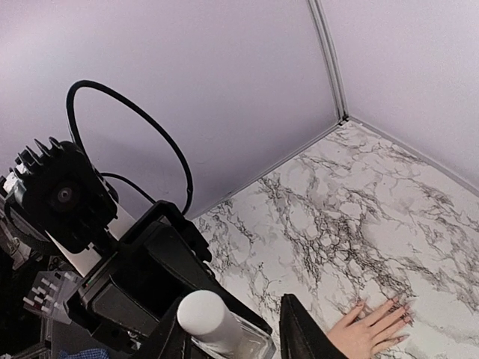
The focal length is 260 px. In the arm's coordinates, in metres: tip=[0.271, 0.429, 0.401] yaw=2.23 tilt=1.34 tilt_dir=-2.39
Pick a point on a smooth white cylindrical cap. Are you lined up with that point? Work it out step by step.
Smooth white cylindrical cap: pixel (203, 314)
Going straight down, the gripper lands at: (243, 314)
Gap right in the image ≈ 0.000 m
Gap up in the image ≈ -0.011 m
Image right, in the arm's axes = (cos(yaw), sin(yaw)) = (cos(2.23), sin(2.23)) = (-0.612, 0.790)
Image up, in the arm's axes = (-sin(yaw), cos(yaw)) = (-0.790, -0.612)
Move = gap right * image right + gap up * image up = 0.000 * (-0.612, 0.790) + (-0.011) * (-0.790, -0.612) = (0.009, 0.007) m
New position = tip + move = (0.271, 0.429) + (0.009, 0.007) = (0.280, 0.436) m
Length of the move = sqrt(0.009^2 + 0.007^2) = 0.011 m
Lined up (within 0.02 m)? 0.011 < 0.02, so yes
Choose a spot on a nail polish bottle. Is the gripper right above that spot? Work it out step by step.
Nail polish bottle: pixel (220, 332)
Going straight down, the gripper lands at: (243, 314)
Gap right in the image ≈ 0.003 m
Gap up in the image ≈ -0.016 m
Image right, in the arm's axes = (cos(yaw), sin(yaw)) = (cos(2.23), sin(2.23)) = (-0.612, 0.790)
Image up, in the arm's axes = (-sin(yaw), cos(yaw)) = (-0.790, -0.612)
Move = gap right * image right + gap up * image up = 0.003 * (-0.612, 0.790) + (-0.016) * (-0.790, -0.612) = (0.011, 0.012) m
New position = tip + move = (0.271, 0.429) + (0.011, 0.012) = (0.282, 0.441) m
Length of the move = sqrt(0.011^2 + 0.012^2) = 0.016 m
Lined up (within 0.02 m)? 0.016 < 0.02, so yes
